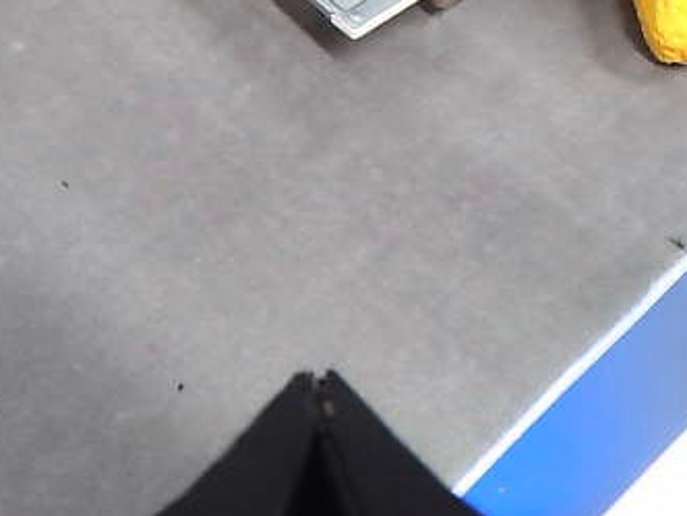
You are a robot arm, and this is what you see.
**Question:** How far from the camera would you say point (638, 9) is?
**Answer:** Looks like 56.9 cm.

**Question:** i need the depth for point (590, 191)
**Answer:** I'd estimate 51.9 cm.

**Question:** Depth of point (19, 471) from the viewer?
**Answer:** Around 43.2 cm.

